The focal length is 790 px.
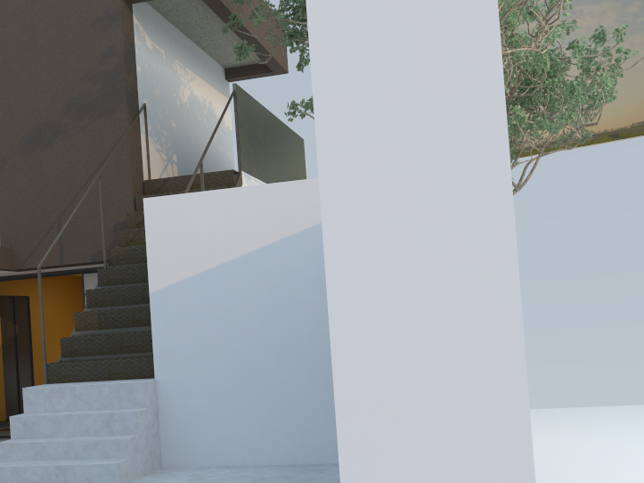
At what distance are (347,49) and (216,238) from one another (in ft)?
14.6

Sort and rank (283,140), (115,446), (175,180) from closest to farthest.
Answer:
(115,446)
(175,180)
(283,140)

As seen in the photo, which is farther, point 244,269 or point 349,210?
point 244,269

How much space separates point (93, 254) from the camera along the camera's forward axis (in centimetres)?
901

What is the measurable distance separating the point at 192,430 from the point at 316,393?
1094 millimetres

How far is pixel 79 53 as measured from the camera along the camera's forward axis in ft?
30.4

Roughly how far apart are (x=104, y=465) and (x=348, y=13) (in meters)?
4.53

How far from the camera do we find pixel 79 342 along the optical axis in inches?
279

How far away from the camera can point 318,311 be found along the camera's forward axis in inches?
243

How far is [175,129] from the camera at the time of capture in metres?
10.4

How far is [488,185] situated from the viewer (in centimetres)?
197

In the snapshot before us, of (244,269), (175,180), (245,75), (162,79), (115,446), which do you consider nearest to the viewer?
(115,446)

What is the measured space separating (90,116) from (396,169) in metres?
7.79

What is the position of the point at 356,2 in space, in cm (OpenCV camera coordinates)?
(9, -62, 209)

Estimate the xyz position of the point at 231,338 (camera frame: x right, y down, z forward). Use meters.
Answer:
(-0.73, 0.78, 6.31)

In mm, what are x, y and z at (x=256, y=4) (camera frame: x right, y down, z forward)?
(-910, -3257, 11082)

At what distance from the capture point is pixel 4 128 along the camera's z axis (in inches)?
370

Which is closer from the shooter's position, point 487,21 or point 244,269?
point 487,21

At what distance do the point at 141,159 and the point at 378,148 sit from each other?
7.61 metres

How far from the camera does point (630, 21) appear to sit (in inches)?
719

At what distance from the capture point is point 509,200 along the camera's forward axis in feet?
6.42

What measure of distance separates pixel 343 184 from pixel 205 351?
14.9 feet

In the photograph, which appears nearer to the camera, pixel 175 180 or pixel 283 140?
pixel 175 180
